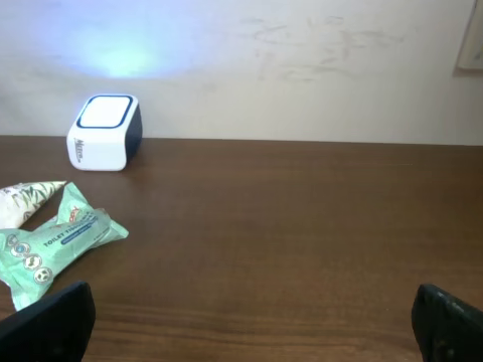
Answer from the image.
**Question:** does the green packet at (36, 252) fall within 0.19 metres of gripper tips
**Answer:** no

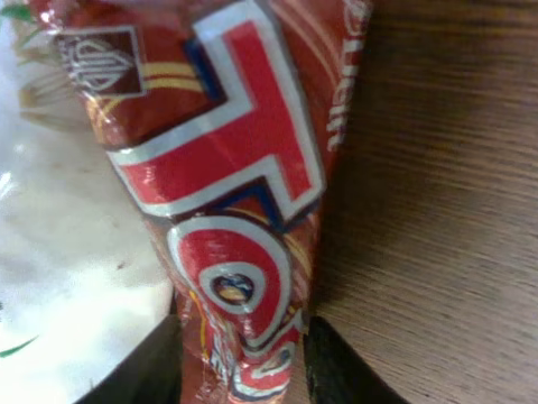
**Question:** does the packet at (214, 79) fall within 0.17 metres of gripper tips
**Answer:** yes

